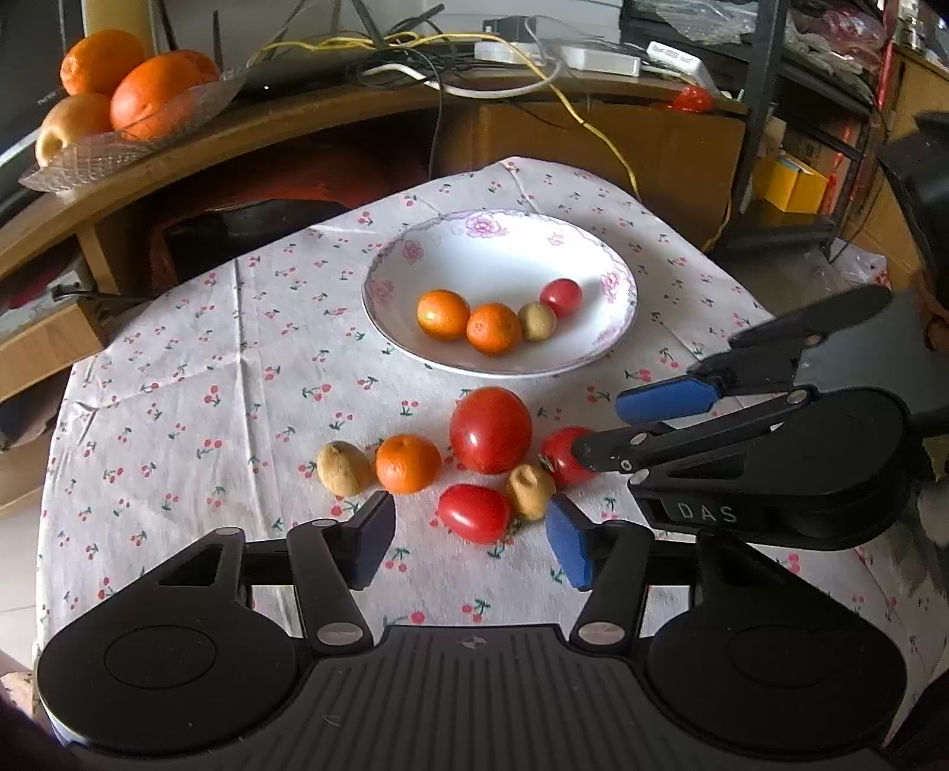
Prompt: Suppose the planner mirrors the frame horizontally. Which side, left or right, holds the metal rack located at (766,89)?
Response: left

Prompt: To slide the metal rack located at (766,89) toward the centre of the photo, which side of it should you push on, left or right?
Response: right

